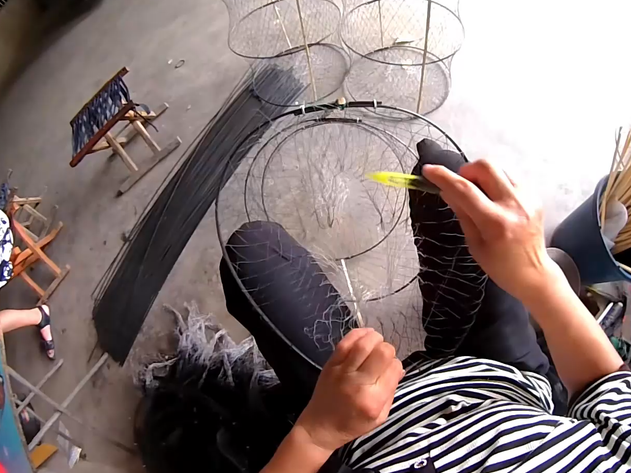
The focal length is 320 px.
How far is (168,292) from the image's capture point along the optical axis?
0.89 m

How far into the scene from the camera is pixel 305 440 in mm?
282

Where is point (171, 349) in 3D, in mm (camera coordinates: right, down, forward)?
(-440, 336, 857)

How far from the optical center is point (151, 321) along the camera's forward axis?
871mm

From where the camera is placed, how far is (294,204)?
85.0 cm

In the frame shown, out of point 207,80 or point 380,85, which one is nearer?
point 380,85

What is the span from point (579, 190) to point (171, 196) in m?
1.28

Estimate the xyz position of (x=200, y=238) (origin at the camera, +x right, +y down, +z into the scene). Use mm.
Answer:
(-348, 2, 924)

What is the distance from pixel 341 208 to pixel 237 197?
1.026ft

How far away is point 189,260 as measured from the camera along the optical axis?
910 mm

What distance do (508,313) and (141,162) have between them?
117.3 centimetres

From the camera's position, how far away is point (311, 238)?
803 mm

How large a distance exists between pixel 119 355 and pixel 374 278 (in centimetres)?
87.4

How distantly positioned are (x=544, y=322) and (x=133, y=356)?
1.06 meters

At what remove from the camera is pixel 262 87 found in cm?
97.4

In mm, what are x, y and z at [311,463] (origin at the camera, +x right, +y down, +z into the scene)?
(-6, 239, 275)

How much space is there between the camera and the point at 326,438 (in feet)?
0.91

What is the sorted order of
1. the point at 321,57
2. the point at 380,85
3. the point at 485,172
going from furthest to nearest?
the point at 321,57
the point at 380,85
the point at 485,172

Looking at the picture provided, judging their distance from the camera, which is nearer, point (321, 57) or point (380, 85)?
point (380, 85)

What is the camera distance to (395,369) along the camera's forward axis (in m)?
0.29

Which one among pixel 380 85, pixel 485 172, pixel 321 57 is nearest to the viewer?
pixel 485 172

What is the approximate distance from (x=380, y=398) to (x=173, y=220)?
854 mm
